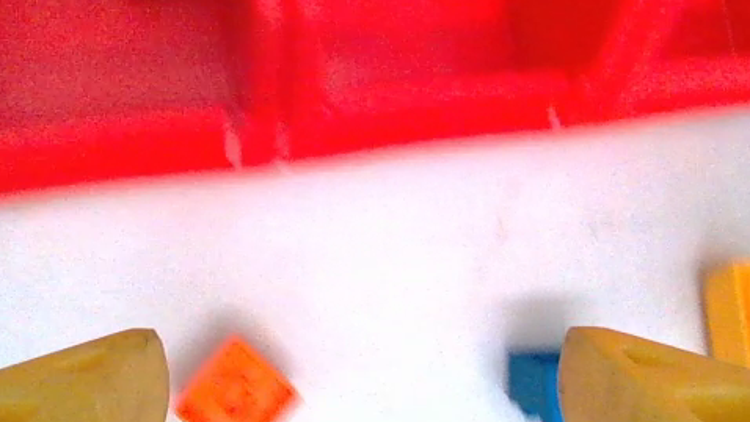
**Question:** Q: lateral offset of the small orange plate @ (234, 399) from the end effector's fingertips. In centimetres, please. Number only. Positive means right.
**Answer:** -4.3

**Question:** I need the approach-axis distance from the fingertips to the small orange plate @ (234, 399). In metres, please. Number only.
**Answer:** 0.082

